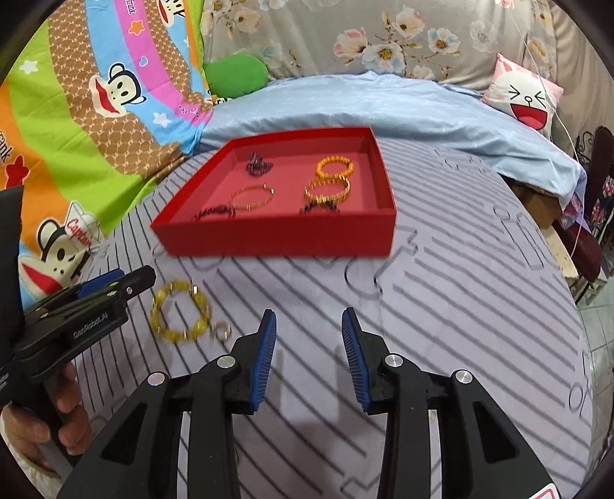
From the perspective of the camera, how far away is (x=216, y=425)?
4.9 centimetres

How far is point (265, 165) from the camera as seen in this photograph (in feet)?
1.151

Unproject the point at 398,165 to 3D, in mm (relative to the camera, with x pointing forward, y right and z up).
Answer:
(321, 136, 140)

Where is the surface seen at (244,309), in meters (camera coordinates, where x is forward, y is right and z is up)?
(0.189, -0.053, -0.042)

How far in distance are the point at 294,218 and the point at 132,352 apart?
7.76 inches

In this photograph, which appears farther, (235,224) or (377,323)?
(235,224)

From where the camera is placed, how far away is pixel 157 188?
39.9 cm

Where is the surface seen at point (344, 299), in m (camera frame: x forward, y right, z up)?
(0.183, 0.028, -0.032)

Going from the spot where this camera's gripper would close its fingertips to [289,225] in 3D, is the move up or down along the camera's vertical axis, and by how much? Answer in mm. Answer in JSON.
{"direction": "up", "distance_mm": 62}

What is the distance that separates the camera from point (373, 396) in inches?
2.53

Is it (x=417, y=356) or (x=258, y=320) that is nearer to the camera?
(x=417, y=356)

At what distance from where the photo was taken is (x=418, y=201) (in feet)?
0.839

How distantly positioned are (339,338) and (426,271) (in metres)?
0.095

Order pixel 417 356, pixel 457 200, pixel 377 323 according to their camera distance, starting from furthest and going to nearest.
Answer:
pixel 457 200 → pixel 377 323 → pixel 417 356

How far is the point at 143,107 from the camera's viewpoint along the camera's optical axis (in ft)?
1.381

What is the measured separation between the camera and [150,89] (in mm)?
460

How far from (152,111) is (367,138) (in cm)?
56.6

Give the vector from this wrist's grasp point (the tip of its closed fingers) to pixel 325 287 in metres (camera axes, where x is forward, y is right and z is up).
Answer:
(0.065, 0.013, 0.013)

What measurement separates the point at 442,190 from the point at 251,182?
268 mm

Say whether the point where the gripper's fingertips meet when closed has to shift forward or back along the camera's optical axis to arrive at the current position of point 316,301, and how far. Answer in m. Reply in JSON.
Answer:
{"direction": "forward", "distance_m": 0.057}

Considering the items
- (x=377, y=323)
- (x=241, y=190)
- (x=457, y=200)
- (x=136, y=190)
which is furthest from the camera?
(x=136, y=190)

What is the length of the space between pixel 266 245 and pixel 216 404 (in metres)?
0.161

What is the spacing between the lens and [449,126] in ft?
1.356

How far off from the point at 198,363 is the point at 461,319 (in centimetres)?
20.8

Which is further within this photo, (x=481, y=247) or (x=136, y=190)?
(x=136, y=190)

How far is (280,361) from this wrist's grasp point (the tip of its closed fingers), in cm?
4.9

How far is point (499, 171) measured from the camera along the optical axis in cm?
39.9
